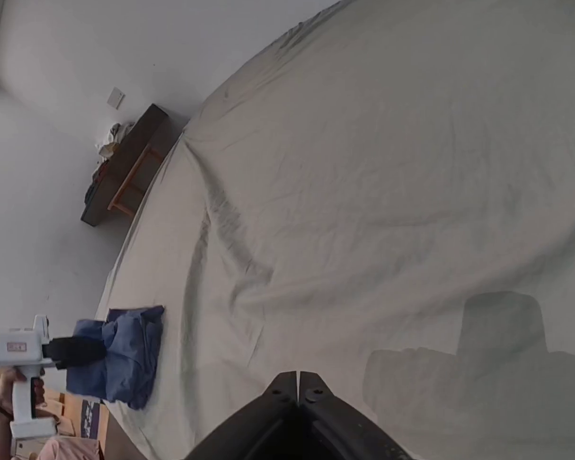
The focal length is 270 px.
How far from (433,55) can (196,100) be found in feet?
4.937

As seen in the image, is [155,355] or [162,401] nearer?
[162,401]

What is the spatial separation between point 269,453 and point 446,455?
121mm

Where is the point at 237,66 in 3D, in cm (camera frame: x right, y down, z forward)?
(-26.9, -86.6, 125.6)

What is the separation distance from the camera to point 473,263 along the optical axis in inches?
5.86

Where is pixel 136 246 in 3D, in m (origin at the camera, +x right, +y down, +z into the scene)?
(-0.481, 0.043, 0.769)

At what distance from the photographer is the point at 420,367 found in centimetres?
13.9

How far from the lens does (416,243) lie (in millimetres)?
186

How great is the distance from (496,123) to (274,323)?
0.279 metres

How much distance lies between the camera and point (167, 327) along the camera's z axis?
377 millimetres

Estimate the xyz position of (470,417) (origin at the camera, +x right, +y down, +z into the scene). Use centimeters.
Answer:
(10.4, 10.4, 10.2)

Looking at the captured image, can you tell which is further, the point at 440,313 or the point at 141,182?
the point at 141,182

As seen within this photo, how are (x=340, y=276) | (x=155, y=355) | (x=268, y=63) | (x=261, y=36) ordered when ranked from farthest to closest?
1. (x=261, y=36)
2. (x=268, y=63)
3. (x=155, y=355)
4. (x=340, y=276)

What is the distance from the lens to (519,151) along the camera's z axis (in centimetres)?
15.8

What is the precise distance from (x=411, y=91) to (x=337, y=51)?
1.093ft

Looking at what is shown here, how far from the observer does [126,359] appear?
1.131 feet

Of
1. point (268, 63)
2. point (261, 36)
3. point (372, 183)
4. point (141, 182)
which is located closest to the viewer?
point (372, 183)

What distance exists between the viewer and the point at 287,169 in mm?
364

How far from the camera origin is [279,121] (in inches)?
18.82

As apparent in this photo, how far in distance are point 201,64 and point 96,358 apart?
1444 millimetres

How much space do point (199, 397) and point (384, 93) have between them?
439 mm

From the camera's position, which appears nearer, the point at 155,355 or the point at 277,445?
the point at 277,445

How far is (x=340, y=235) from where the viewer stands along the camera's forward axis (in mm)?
240
